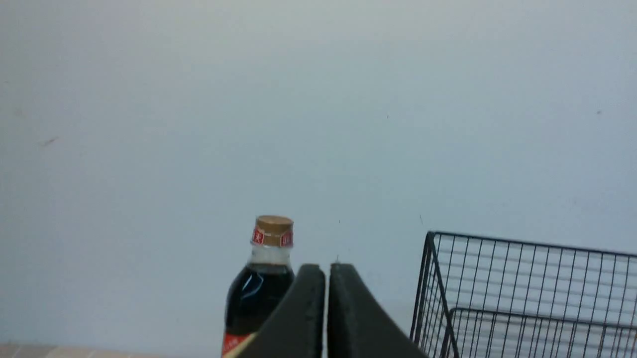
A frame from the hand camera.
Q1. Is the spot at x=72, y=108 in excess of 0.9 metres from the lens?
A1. No.

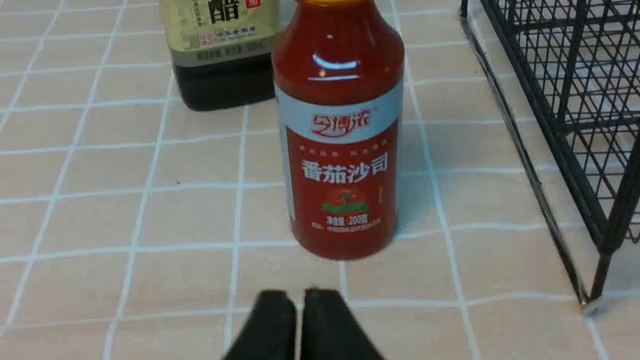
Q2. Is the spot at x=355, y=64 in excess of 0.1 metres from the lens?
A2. Yes.

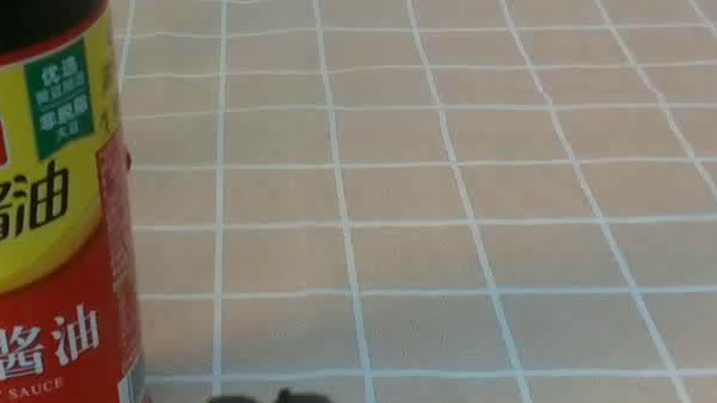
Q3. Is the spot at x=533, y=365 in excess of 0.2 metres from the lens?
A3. Yes.

